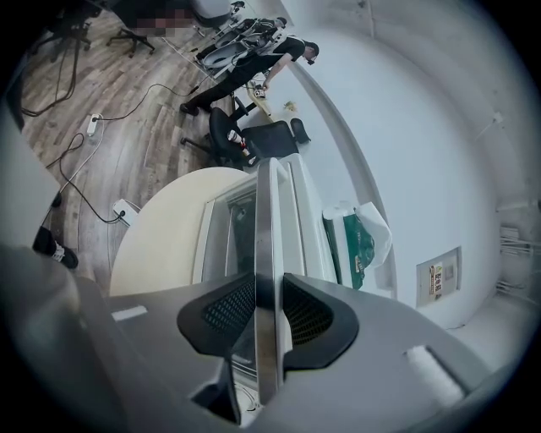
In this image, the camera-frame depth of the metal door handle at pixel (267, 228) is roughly 116 millimeters.
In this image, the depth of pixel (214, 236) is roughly 266 millimeters.
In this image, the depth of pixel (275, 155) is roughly 1265 millimeters.
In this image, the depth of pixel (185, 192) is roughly 278 millimeters.
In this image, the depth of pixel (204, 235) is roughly 268 millimeters.
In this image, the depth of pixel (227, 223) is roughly 271 millimeters.
